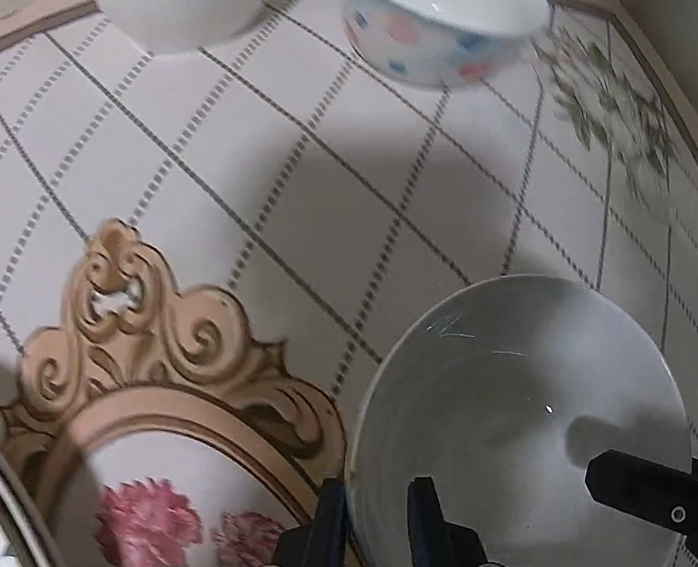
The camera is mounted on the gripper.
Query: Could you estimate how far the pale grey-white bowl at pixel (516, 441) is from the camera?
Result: 14.7 cm
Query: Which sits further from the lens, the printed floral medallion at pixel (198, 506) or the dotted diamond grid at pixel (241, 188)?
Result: the dotted diamond grid
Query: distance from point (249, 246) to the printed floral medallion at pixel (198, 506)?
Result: 11.2 cm
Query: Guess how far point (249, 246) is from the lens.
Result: 19.3 cm
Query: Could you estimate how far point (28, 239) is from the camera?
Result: 18.0 cm
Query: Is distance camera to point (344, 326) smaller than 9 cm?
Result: no
